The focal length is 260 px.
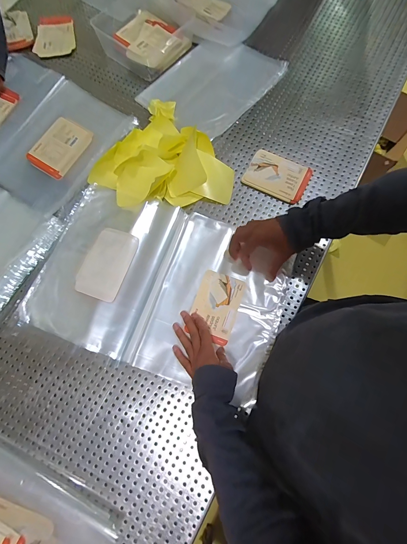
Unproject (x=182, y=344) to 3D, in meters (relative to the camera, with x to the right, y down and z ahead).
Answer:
(-0.039, 0.133, 0.486)

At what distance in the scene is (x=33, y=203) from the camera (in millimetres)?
579

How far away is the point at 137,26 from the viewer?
0.664 m

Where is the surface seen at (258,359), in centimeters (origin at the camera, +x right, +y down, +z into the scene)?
(9.6, 15.4, 46.5)

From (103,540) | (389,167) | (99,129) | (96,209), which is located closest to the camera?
(103,540)

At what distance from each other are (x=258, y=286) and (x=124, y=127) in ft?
1.544

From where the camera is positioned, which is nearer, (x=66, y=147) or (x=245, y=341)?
(x=245, y=341)

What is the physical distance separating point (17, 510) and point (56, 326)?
11.02 inches

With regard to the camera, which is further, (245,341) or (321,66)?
(321,66)

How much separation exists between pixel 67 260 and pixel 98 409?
0.280 meters

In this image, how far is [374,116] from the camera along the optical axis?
0.622 m

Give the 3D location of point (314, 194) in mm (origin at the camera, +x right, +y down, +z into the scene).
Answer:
(239, -167, 569)

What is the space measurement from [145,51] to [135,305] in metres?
0.619

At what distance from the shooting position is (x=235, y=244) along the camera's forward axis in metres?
0.501

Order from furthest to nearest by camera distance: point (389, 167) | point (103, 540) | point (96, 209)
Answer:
point (389, 167), point (96, 209), point (103, 540)

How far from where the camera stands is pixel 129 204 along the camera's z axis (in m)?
0.552

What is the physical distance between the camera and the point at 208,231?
1.781 feet

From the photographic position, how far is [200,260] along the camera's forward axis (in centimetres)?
52.8

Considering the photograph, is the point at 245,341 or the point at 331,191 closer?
the point at 245,341

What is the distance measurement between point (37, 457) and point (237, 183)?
63.2cm

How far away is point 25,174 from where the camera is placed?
591 millimetres

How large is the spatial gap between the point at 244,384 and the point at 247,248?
0.776 feet

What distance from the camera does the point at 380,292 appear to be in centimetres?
139.4
